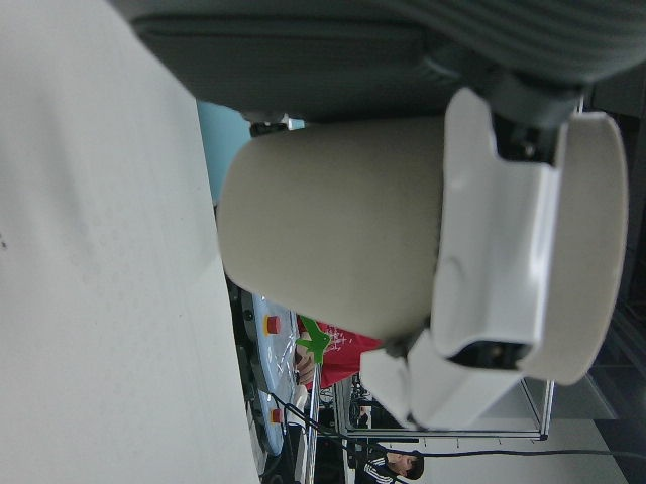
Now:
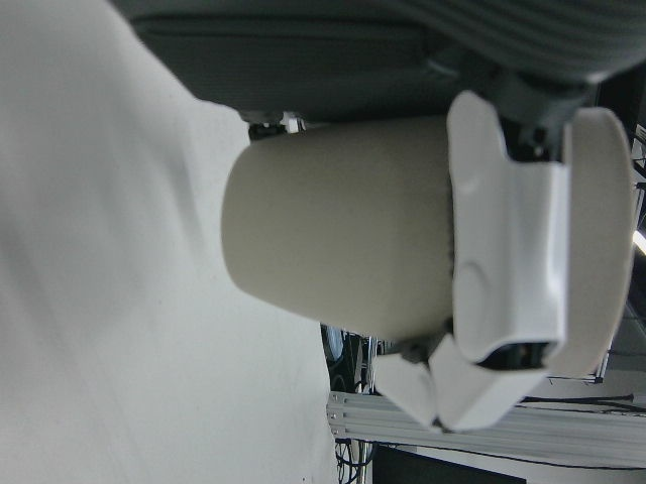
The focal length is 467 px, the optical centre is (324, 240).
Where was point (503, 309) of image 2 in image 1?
moved
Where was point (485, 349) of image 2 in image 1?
on the gripper
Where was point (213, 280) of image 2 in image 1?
[131, 446]
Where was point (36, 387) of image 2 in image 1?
out of view
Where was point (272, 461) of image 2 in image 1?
out of view
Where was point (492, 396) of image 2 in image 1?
on the gripper
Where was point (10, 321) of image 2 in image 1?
out of view
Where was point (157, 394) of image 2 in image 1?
out of view
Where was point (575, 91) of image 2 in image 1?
on the gripper
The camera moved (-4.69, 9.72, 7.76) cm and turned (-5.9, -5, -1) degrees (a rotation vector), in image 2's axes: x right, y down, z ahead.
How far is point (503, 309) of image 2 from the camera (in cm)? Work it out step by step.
Match in image 1: it moved, so can't triangulate
Depth by eye ≈ 7.5 cm
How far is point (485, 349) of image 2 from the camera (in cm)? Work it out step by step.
Match in image 1: it moves with the camera, so can't triangulate
Depth by eye ≈ 7.8 cm
